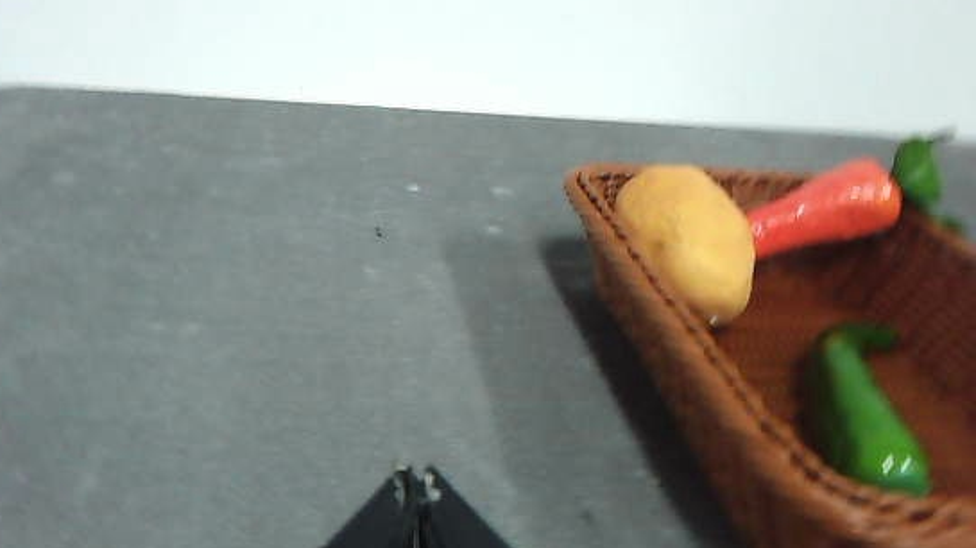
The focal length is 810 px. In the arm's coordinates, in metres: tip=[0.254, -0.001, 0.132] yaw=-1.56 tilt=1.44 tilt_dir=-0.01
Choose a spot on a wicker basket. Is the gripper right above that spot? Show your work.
Wicker basket: at (761, 473)
Where the gripper would land: below the image
Offset right in the image ≈ 0.112 m
Offset up in the image ≈ 0.093 m
Image right, in the arm's axes = (cos(yaw), sin(yaw)) = (cos(-1.56), sin(-1.56)) = (0.011, -1.000)
Image up, in the arm's axes = (-sin(yaw), cos(yaw)) = (1.000, 0.011)
Move = offset right · image right + offset up · image up = 0.112 · (0.011, -1.000) + 0.093 · (1.000, 0.011) = (0.094, -0.111) m
Goal = tip + move = (0.254, -0.001) + (0.094, -0.111) = (0.348, -0.112) m
Length of the move = √(0.094² + (-0.111)²) = 0.145 m
Lined up (within 0.02 m)? 0.145 ≥ 0.02, so no
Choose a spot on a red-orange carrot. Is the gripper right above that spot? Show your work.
Red-orange carrot: at (821, 208)
Where the gripper would land: below the image
Offset right in the image ≈ 0.223 m
Offset up in the image ≈ 0.312 m
Image right, in the arm's axes = (cos(yaw), sin(yaw)) = (cos(-1.56), sin(-1.56)) = (0.011, -1.000)
Image up, in the arm's axes = (-sin(yaw), cos(yaw)) = (1.000, 0.011)
Move = offset right · image right + offset up · image up = 0.223 · (0.011, -1.000) + 0.312 · (1.000, 0.011) = (0.314, -0.220) m
Goal = tip + move = (0.254, -0.001) + (0.314, -0.220) = (0.568, -0.221) m
Length of the move = √(0.314² + (-0.220)²) = 0.383 m
Lined up (within 0.02 m)? 0.383 ≥ 0.02, so no
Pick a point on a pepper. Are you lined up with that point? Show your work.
Pepper: at (862, 412)
Where the gripper would land: below the image
Offset right in the image ≈ 0.179 m
Offset up in the image ≈ 0.154 m
Image right, in the arm's axes = (cos(yaw), sin(yaw)) = (cos(-1.56), sin(-1.56)) = (0.011, -1.000)
Image up, in the arm's axes = (-sin(yaw), cos(yaw)) = (1.000, 0.011)
Move = offset right · image right + offset up · image up = 0.179 · (0.011, -1.000) + 0.154 · (1.000, 0.011) = (0.156, -0.177) m
Goal = tip + move = (0.254, -0.001) + (0.156, -0.177) = (0.410, -0.178) m
Length of the move = √(0.156² + (-0.177)²) = 0.236 m
Lined up (within 0.02 m)? 0.236 ≥ 0.02, so no
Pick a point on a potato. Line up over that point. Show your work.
Potato: at (690, 239)
Where the gripper would land: below the image
Offset right in the image ≈ 0.134 m
Offset up in the image ≈ 0.250 m
Image right, in the arm's axes = (cos(yaw), sin(yaw)) = (cos(-1.56), sin(-1.56)) = (0.011, -1.000)
Image up, in the arm's axes = (-sin(yaw), cos(yaw)) = (1.000, 0.011)
Move = offset right · image right + offset up · image up = 0.134 · (0.011, -1.000) + 0.250 · (1.000, 0.011) = (0.251, -0.131) m
Goal = tip + move = (0.254, -0.001) + (0.251, -0.131) = (0.505, -0.132) m
Length of the move = √(0.251² + (-0.131)²) = 0.283 m
Lined up before moving (within 0.02 m)? 0.283 ≥ 0.02, so no
